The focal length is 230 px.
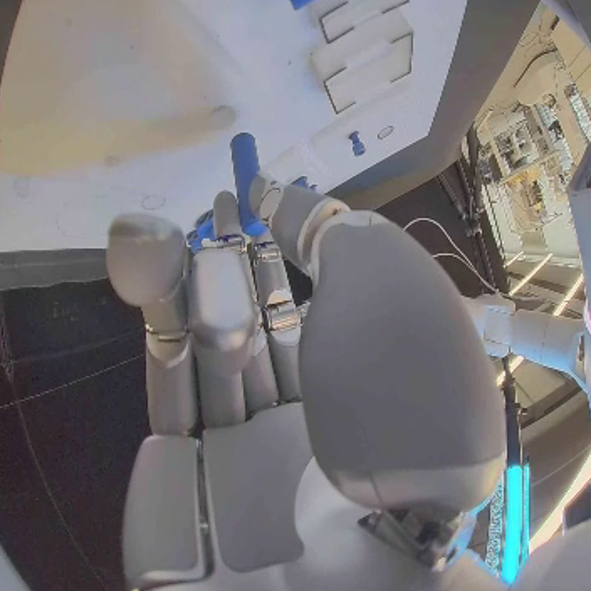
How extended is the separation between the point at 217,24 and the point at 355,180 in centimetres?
33.7

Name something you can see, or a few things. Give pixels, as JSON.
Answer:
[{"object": "peg", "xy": [244, 175]}]

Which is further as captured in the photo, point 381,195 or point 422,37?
point 381,195

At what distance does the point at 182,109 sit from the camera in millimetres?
112

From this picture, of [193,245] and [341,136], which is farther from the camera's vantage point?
[193,245]

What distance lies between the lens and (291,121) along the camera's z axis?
0.169 meters

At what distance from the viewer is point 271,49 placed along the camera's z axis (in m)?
0.100

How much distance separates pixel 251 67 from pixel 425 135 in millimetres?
316

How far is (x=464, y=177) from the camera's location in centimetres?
59.4

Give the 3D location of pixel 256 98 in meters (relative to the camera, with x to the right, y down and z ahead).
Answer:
(-0.030, -0.108, 0.132)

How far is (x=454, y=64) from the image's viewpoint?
0.472 ft

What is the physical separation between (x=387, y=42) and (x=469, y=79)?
0.193m

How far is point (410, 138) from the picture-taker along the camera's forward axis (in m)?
0.280

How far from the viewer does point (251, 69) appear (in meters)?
0.108

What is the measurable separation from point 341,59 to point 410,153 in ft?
1.017

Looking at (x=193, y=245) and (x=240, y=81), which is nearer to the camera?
(x=240, y=81)

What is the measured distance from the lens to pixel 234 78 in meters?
0.109

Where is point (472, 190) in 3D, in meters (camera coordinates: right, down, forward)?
(0.585, -0.269, 0.566)
